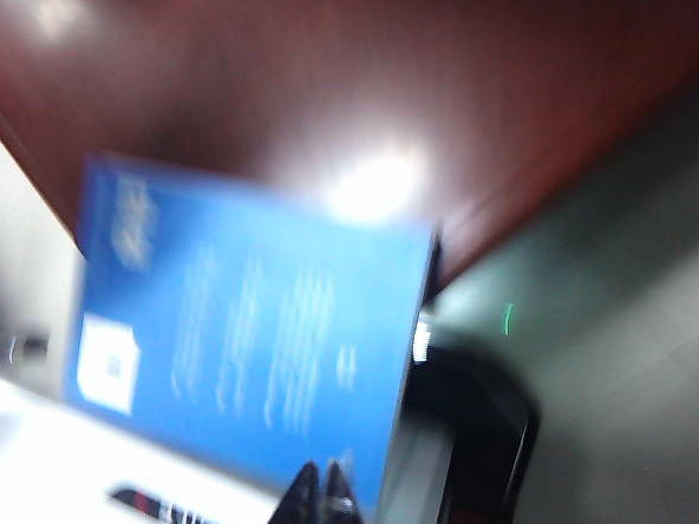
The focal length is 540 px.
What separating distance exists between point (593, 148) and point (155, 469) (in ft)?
1.169

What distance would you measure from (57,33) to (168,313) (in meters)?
0.226

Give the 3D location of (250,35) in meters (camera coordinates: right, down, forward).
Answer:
(-0.063, -0.144, 0.347)

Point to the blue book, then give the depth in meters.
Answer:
(253, 327), 0.328 meters

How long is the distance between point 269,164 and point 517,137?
15.2 centimetres

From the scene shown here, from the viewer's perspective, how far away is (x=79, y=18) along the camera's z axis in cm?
39.1

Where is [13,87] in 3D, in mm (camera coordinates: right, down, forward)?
(-250, -130, 411)

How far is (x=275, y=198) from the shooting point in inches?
13.55

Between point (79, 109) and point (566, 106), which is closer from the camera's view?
point (566, 106)

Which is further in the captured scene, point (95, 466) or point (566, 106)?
point (95, 466)

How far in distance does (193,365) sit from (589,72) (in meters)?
0.286

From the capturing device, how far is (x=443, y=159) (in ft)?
1.016

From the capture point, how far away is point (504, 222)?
0.300 metres

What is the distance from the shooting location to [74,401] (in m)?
0.373

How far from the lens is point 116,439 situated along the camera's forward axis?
1.310 ft

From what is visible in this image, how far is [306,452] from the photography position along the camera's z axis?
0.321m

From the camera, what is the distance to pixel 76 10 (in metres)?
0.392

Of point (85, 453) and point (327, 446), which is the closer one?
point (327, 446)
